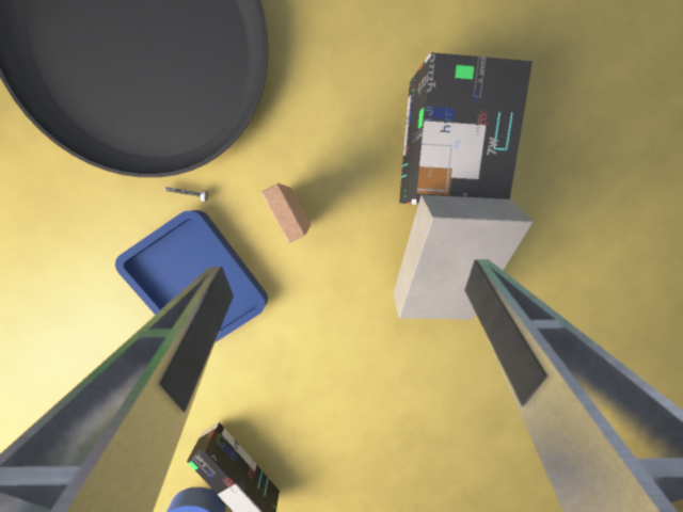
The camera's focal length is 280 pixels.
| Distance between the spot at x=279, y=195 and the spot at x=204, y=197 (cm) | 9.6 |
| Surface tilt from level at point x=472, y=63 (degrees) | 0 |
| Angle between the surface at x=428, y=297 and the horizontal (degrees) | 29 |
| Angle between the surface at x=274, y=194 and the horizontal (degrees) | 1 |
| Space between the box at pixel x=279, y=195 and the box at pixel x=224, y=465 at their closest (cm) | 21.2 |
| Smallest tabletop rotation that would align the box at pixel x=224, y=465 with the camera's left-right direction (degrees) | 58 |
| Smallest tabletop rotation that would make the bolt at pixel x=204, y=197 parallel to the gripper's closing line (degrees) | 12 |
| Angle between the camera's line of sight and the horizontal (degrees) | 78 |
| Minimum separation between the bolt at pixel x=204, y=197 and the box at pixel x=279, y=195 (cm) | 5.9 |
